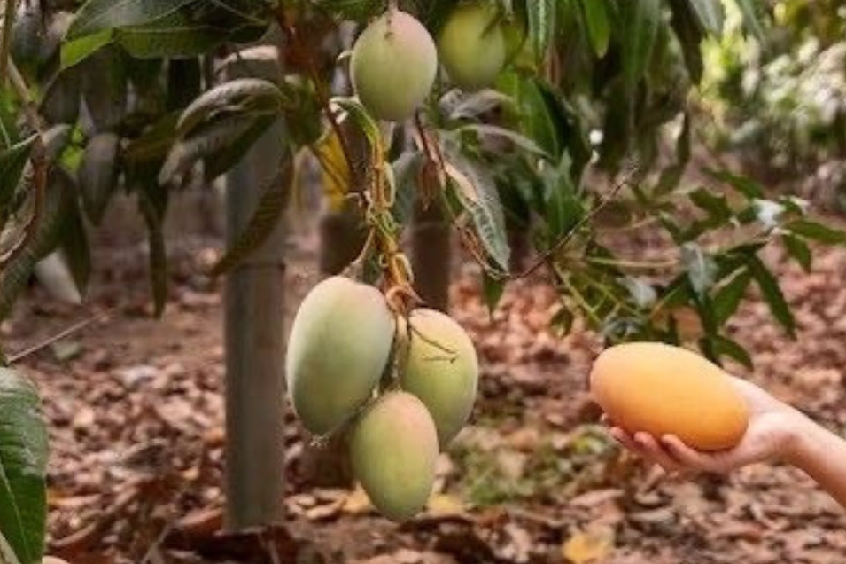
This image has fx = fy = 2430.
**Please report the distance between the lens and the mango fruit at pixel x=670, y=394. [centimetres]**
Roughly 208.0 centimetres

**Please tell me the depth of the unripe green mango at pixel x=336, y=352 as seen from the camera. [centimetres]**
Roughly 179.1 centimetres

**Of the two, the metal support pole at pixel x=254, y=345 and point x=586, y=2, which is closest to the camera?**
Point x=586, y=2

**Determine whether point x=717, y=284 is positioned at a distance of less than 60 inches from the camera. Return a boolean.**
False

